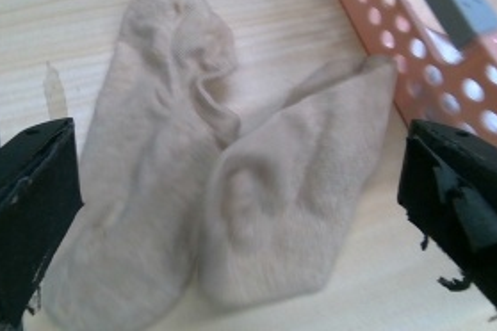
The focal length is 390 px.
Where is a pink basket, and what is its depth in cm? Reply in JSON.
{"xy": [483, 95], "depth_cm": 15.4}
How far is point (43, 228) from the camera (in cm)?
7.7
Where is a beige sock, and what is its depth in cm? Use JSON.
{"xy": [291, 171], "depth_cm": 20.0}
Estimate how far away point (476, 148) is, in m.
0.08
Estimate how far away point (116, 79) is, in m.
0.21
